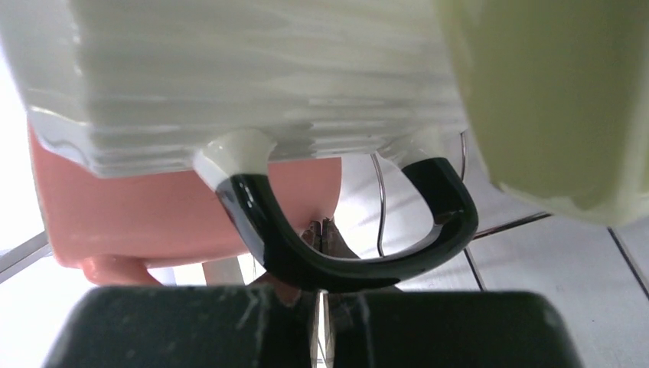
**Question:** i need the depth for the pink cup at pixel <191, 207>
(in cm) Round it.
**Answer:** It's 11cm away.

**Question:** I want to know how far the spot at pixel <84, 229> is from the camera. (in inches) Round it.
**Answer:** Roughly 4in.

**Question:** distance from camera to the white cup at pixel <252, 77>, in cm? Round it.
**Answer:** Roughly 6cm.

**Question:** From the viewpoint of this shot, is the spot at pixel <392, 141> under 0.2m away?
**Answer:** Yes

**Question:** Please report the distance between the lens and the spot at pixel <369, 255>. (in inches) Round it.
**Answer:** Close to 8in.

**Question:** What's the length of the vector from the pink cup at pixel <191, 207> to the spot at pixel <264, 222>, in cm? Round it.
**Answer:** Best guess: 6cm.

